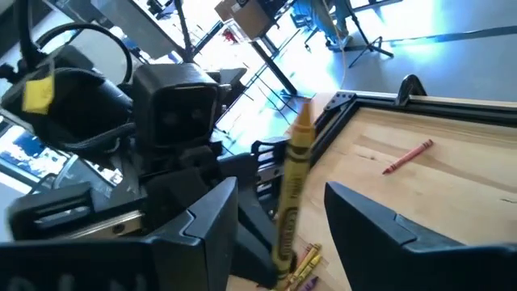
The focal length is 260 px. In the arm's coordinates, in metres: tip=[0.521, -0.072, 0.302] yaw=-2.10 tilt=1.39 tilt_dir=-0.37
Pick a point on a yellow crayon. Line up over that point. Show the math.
Yellow crayon: pixel (292, 178)
Where the gripper would land: (288, 190)
Offset right in the image ~ 0.007 m
Offset up in the image ~ -0.003 m
Image right, in the arm's axes = (cos(yaw), sin(yaw)) = (cos(-2.10), sin(-2.10)) = (-0.505, -0.863)
Image up, in the arm's axes = (-sin(yaw), cos(yaw)) = (0.863, -0.505)
Move = offset right * image right + offset up * image up = 0.007 * (-0.505, -0.863) + (-0.003) * (0.863, -0.505) = (-0.006, -0.005) m
Target = tip + move = (0.521, -0.072) + (-0.006, -0.005) = (0.515, -0.077) m
Distance to move = sqrt((-0.006)**2 + (-0.005)**2) = 0.008 m
Lined up before the move (within 0.02 m)? 0.008 < 0.02, so yes
